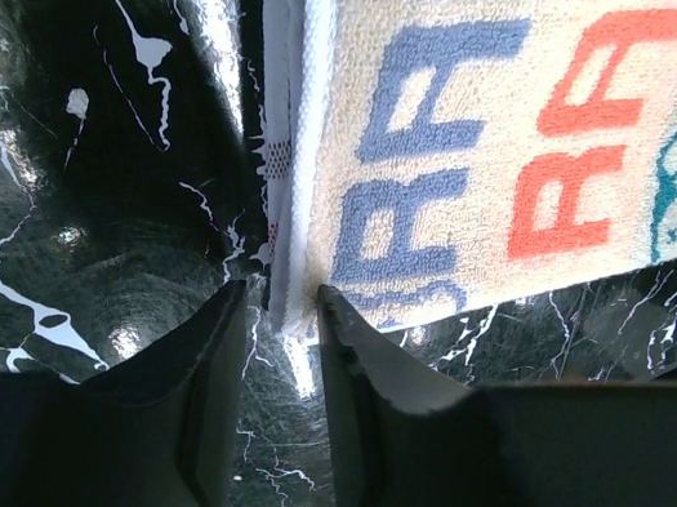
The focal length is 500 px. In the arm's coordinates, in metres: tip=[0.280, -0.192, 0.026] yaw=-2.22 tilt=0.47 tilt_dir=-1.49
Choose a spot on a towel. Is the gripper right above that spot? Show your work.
Towel: at (482, 79)
Going straight down, the gripper lands at: (281, 296)
Error right in the image ≈ 0.051 m
Error up in the image ≈ 0.062 m
Image right, in the arm's axes = (cos(yaw), sin(yaw)) = (cos(-2.22), sin(-2.22)) = (-0.605, -0.797)
Image up, in the arm's axes = (-sin(yaw), cos(yaw)) = (0.797, -0.605)
Move = error right · image right + error up · image up = 0.051 · (-0.605, -0.797) + 0.062 · (0.797, -0.605) = (0.019, -0.078) m
Goal = tip + move = (0.280, -0.192) + (0.019, -0.078) = (0.299, -0.270) m
Distance to move = √(0.019² + (-0.078)²) = 0.080 m
Lined up (within 0.02 m)? 0.080 ≥ 0.02, so no
